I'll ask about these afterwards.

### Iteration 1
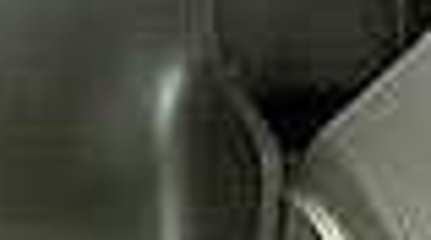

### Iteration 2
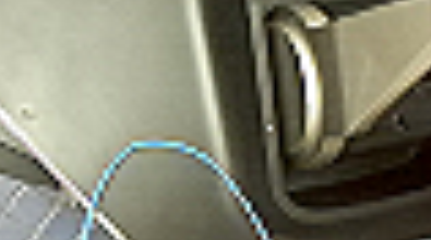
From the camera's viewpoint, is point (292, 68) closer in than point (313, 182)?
Yes

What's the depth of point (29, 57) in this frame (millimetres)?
359

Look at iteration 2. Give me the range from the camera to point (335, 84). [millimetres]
313

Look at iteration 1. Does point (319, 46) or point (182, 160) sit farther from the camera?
point (319, 46)

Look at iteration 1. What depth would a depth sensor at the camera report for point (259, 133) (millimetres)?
220

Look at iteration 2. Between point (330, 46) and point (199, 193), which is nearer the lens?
point (330, 46)

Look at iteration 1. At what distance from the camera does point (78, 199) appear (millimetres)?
211

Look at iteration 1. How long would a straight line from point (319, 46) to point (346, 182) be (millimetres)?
141

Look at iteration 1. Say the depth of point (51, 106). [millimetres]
201

